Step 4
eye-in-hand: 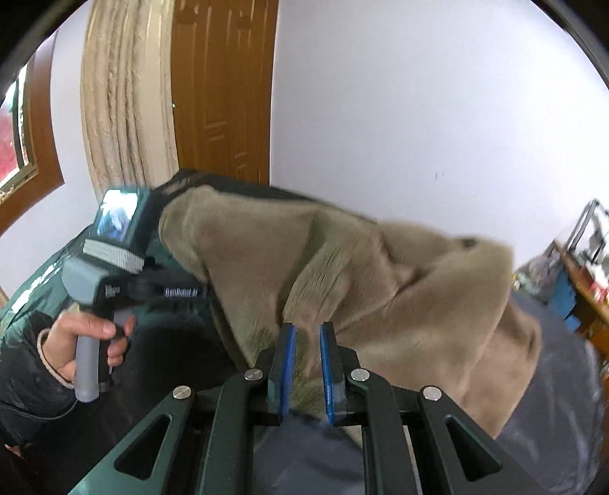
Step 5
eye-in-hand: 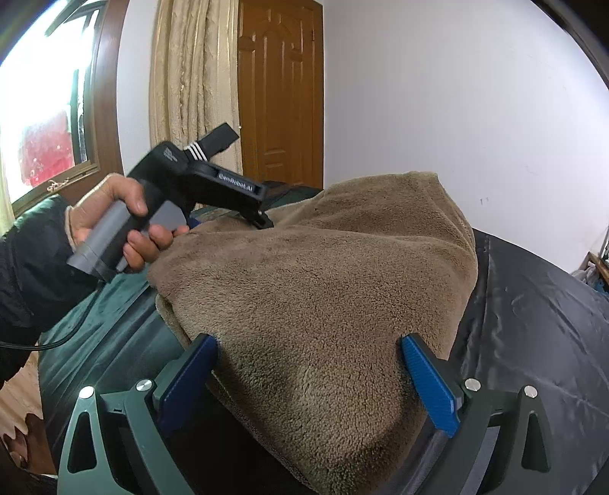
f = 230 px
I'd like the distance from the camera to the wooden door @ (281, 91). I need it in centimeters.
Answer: About 115.7 centimeters.
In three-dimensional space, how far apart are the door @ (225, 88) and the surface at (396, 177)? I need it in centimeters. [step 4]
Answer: About 116.4 centimeters.
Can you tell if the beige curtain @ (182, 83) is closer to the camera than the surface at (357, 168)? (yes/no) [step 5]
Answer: Yes.
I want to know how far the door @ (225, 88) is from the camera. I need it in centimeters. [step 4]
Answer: About 102.2 centimeters.
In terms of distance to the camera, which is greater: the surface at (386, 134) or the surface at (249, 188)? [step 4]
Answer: The surface at (386, 134).
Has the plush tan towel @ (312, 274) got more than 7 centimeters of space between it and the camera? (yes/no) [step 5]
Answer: Yes.
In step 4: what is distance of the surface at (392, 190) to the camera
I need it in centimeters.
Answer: About 136.6 centimeters.
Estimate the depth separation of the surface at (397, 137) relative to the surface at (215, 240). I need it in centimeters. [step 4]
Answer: About 98.0 centimeters.
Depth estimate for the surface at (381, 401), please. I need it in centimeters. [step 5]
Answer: About 8.3 centimeters.
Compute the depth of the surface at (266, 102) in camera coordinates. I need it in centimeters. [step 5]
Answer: About 113.3 centimeters.
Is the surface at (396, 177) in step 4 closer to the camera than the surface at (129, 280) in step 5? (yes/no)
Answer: No.
